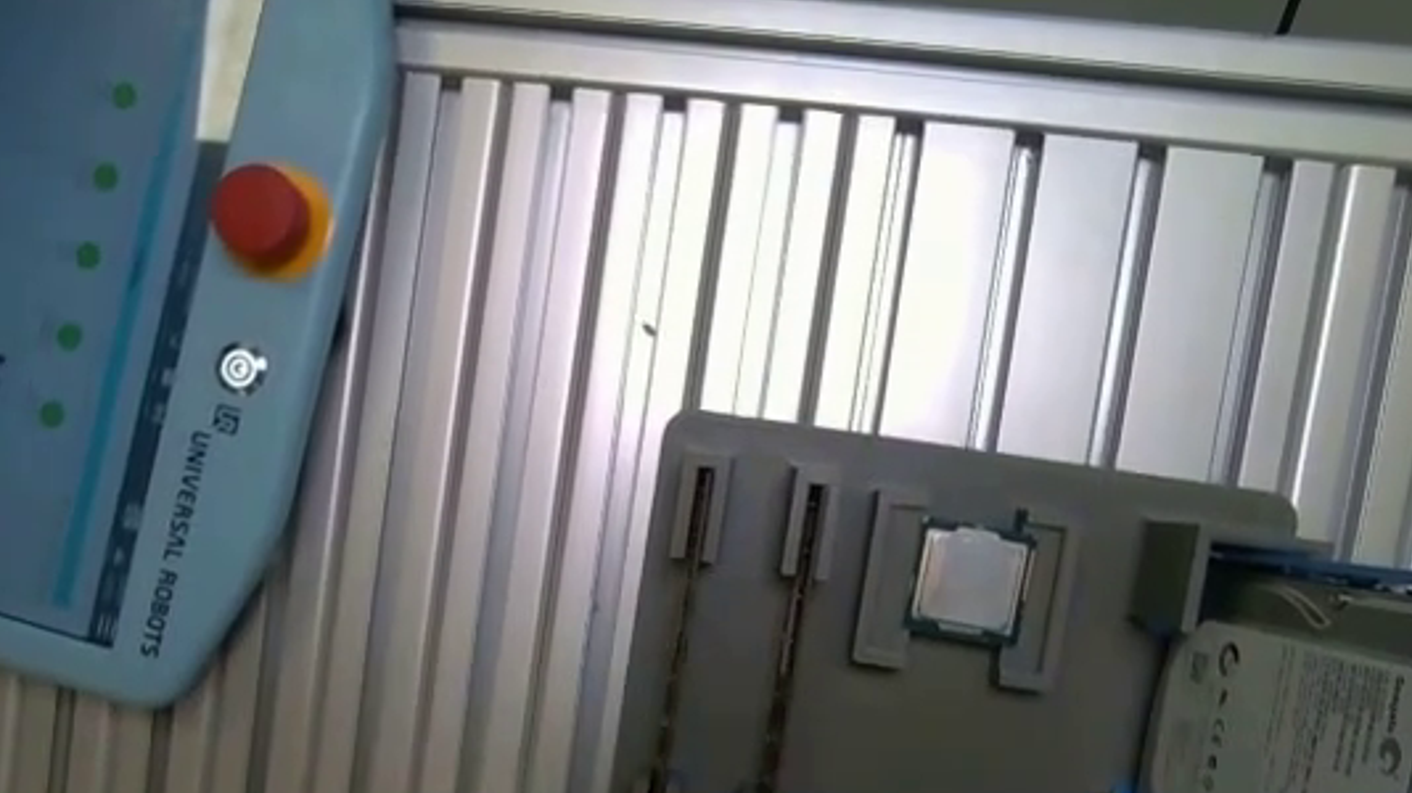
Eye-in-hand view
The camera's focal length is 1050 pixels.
Input: Were the ram swapped with the small square chip at <966, 582>, would the ram move toward the right side of the frame?
Output: yes
Input: From the camera's view, would pushing the ram on its left side make it slide toward the small square chip at <966, 582>?
Output: yes
Input: If the grey tray at <982, 775> were pushed to the right in the image, would it end up nearer the photo's centre?
Output: no
